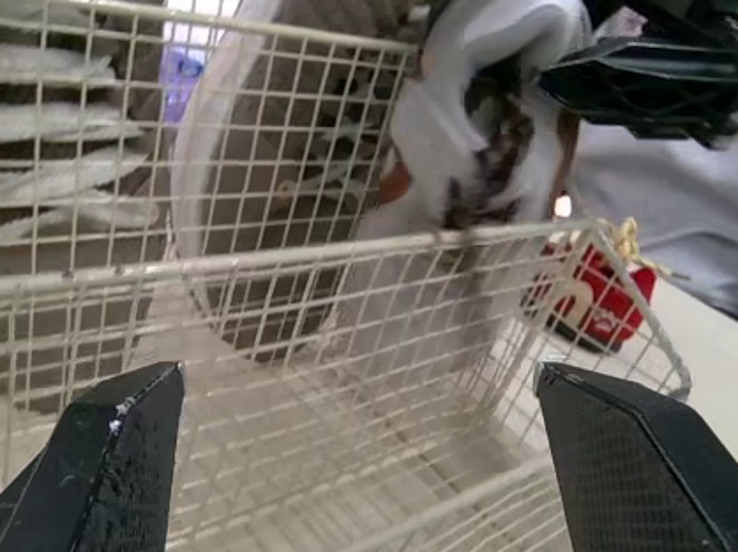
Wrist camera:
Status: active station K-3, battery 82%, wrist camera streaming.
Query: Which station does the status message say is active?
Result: The active station is K-3.
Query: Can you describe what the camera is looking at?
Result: A white wire basket fills much of the view, with dark gripper jaws at the lower left and right edges. Behind it are blurry white and grey fabric-like items and another dark, gripper-like shape at the upper right. A red item with a white paw print sits on a white surface to the right.
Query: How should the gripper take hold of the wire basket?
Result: Grip the rim gently, without bending the wires.
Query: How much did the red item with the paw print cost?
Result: I can't tell its price from the photo.
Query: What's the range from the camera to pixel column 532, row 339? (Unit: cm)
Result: 33.0 centimetres
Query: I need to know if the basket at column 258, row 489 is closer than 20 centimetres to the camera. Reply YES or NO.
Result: NO
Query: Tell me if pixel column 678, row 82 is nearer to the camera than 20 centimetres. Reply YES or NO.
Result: NO
